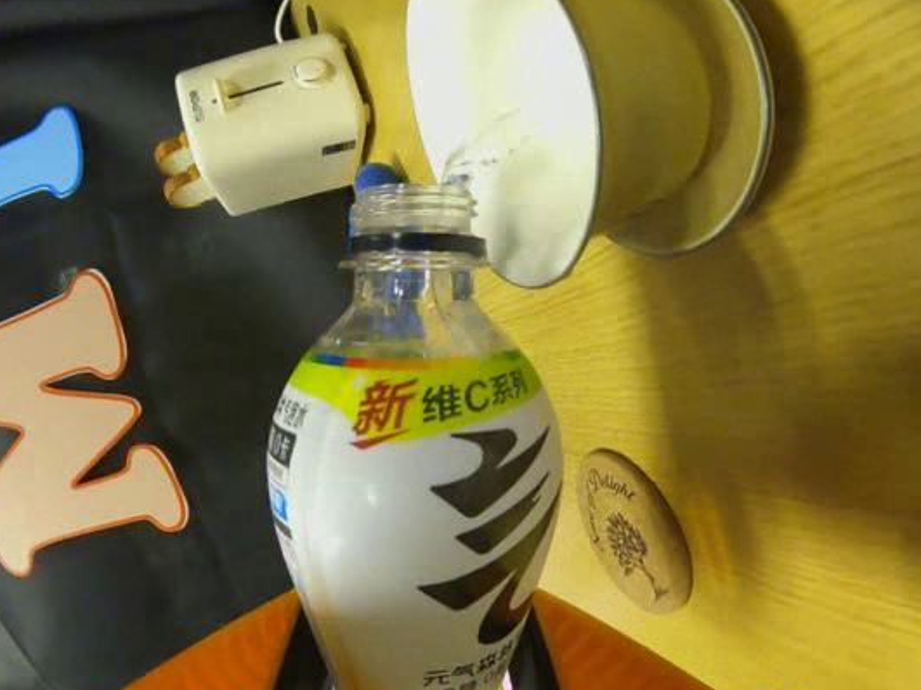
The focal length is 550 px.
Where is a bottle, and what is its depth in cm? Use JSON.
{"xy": [411, 432], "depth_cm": 8.6}
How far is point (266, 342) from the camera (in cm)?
64.9
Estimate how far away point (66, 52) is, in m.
0.54
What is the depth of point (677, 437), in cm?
19.5
